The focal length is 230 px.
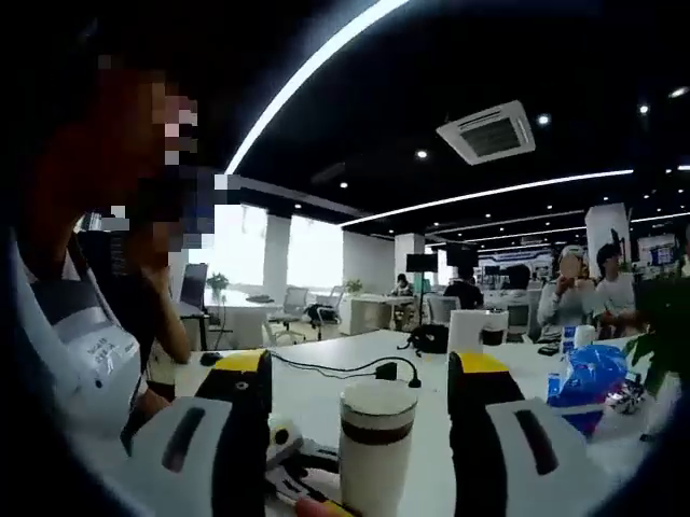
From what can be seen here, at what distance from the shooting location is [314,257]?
5869 mm

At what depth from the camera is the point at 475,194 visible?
393.5 cm

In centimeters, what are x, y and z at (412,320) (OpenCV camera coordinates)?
(106.5, 128.6, 416.2)

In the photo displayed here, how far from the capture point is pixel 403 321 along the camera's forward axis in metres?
4.141

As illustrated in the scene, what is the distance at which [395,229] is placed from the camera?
6.540 metres

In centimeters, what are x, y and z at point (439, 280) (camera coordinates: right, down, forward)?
(200.6, 65.7, 527.5)

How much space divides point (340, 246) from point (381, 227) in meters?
1.272

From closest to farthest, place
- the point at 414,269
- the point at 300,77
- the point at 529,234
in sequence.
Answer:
the point at 300,77 < the point at 414,269 < the point at 529,234

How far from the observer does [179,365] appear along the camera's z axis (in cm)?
49.7

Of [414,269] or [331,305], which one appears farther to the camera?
[414,269]

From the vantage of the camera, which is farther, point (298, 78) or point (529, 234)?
point (529, 234)

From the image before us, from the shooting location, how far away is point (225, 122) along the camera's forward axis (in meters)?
2.297

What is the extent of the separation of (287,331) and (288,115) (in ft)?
10.281

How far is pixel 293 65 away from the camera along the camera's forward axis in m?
1.590

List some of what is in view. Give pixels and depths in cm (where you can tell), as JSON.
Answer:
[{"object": "lid", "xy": [377, 400], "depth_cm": 14.7}, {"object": "cup", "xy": [370, 460]}]

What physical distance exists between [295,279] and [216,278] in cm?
268.1

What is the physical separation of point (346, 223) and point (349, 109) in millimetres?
3834

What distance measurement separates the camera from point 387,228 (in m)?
6.444
